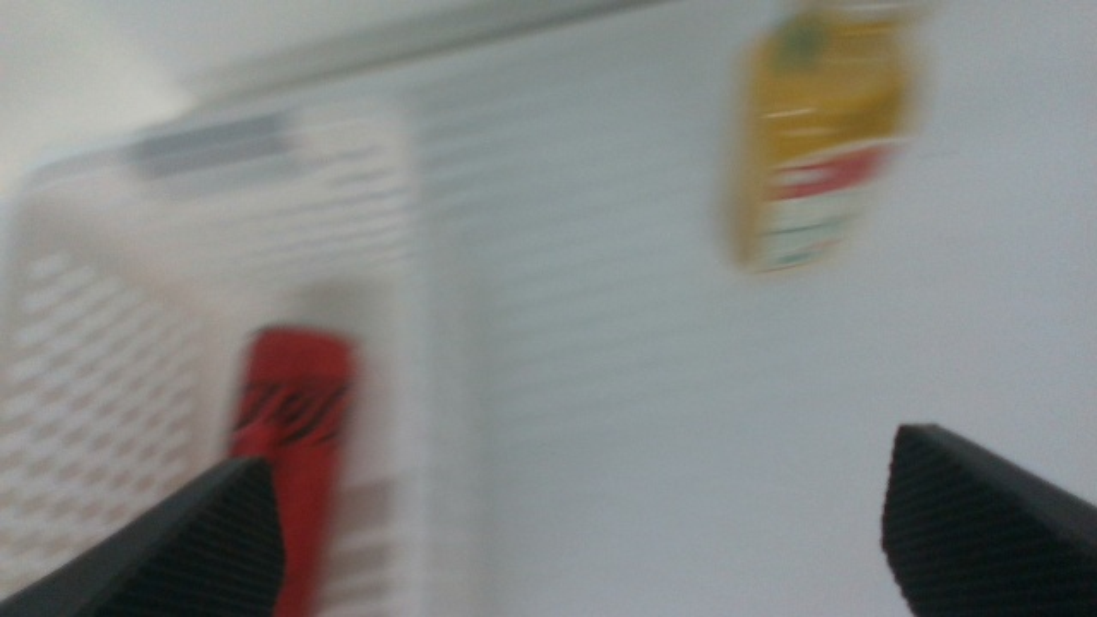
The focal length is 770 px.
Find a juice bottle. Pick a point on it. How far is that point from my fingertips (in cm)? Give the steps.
Where the fingertips would meet: pixel (581, 499), depth ≈ 11.9 cm
Juice bottle: pixel (823, 137), depth ≈ 29.3 cm
Ahead = object depth - fingertip depth = 29.3 - 11.9 = 17.4 cm
Right of the fingertips ≈ 9.7 cm
Down from the fingertips ≈ -9.5 cm
Total distance = sqrt(ahead^2 + right^2 + down^2) = sqrt(17.4^2 + 9.7^2 + (-9.5)^2) = 22.1 cm
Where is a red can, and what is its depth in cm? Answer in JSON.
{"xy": [295, 448], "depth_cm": 37.4}
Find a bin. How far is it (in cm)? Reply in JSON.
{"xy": [103, 345], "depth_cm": 36.9}
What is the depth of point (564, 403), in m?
0.428
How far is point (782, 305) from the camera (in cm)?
42.1
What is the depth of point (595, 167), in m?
0.472
